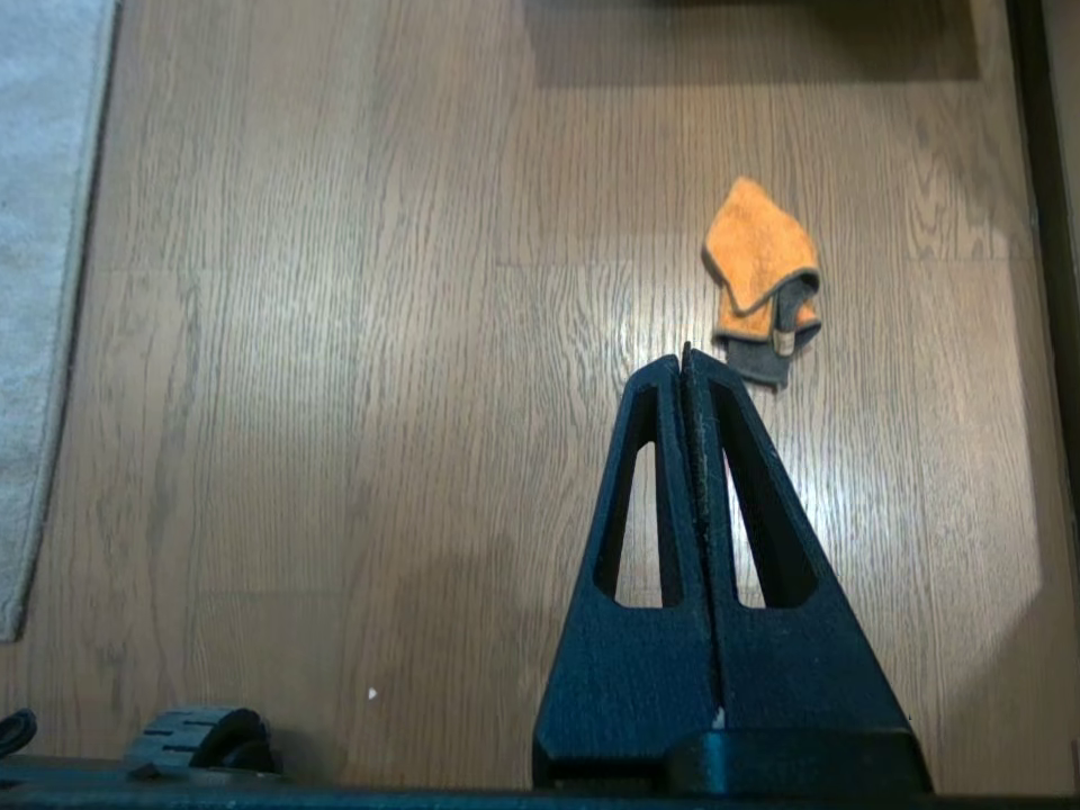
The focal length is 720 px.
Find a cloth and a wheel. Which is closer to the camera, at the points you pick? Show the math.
Cloth: pixel (758, 254), depth: about 64.1 cm
Wheel: pixel (198, 735), depth: about 50.7 cm
Depths: 50.7 < 64.1
Closer to the camera: wheel
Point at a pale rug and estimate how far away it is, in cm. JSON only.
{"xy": [3, 57], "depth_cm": 72.4}
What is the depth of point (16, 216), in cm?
69.0
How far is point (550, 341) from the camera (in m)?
0.663
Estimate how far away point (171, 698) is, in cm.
61.1
